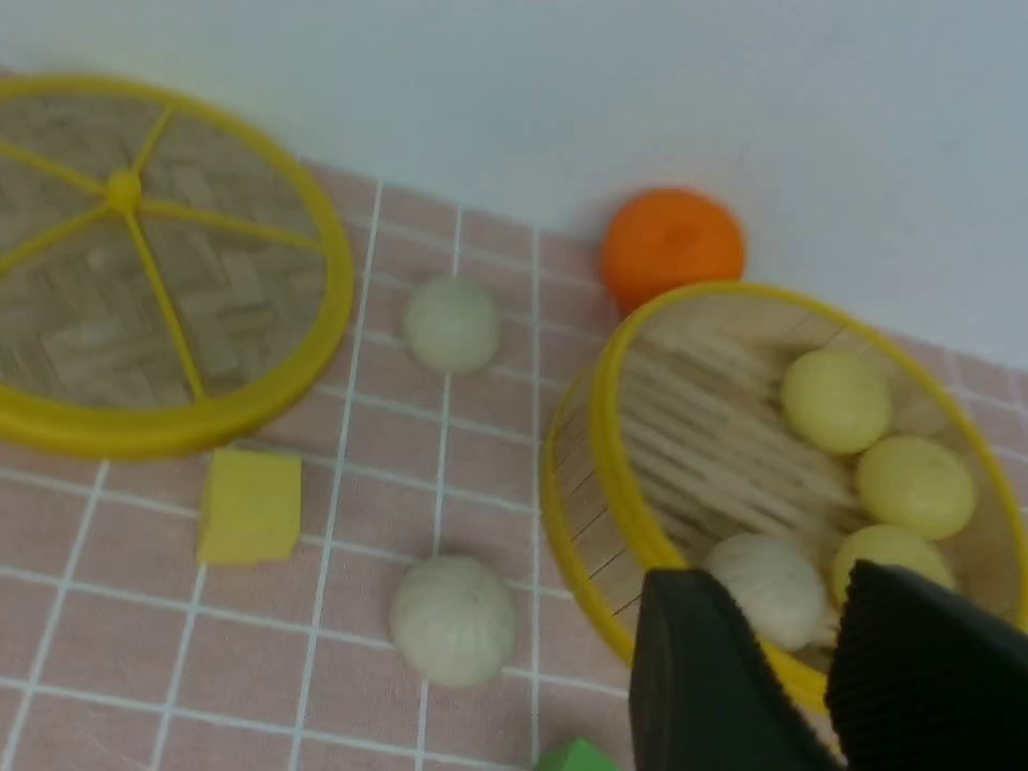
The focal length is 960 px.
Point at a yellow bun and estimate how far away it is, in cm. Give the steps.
Location: (833, 389)
Opposite edges: (808, 441), (863, 362)
Span in pixels = sqrt((863 - 808)^2 + (441 - 362)^2) = 96 px
True span ≈ 4.9 cm
Depth = focal length * true span / span in pixels = 960 * 4.9 / 96 = 49.0 cm
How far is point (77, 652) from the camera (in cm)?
35.9
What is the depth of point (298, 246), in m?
0.474
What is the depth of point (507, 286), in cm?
53.7
